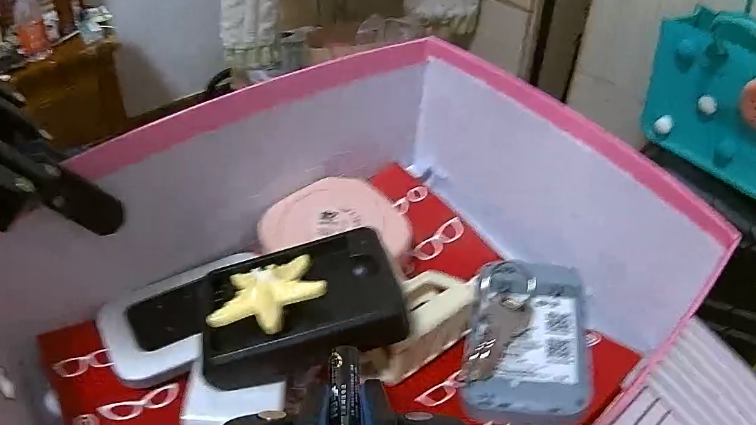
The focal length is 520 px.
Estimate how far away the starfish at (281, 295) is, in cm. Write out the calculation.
Physical span ≈ 5.5 cm
Edge pixels: (207, 317), (326, 283)
Span in the image = √((326 − 207)² + (317 − 283)²) = 124 px
Distance from the camera = focal length × physical span / span in the image = 520 × 5.5 / 124 = 23.1 cm
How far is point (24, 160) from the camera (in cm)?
16.1
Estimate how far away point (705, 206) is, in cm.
19.0
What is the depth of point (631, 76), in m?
0.799
